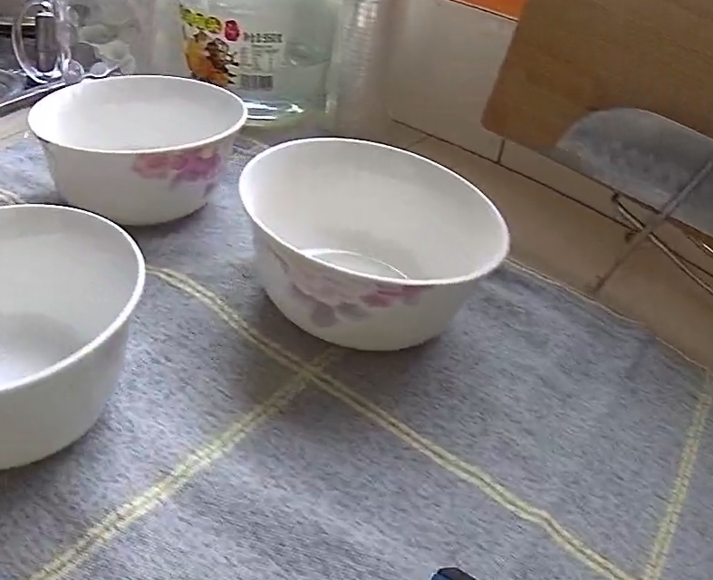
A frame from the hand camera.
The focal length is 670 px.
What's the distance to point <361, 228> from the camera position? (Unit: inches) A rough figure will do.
Roughly 12 in.
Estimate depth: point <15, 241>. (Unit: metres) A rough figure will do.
Roughly 0.23 m.
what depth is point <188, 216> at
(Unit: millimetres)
Roughly 338 mm.
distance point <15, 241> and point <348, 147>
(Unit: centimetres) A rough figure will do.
Roughly 15 cm.
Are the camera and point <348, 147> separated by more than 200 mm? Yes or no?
Yes.
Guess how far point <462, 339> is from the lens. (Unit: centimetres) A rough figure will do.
Roughly 30 cm.
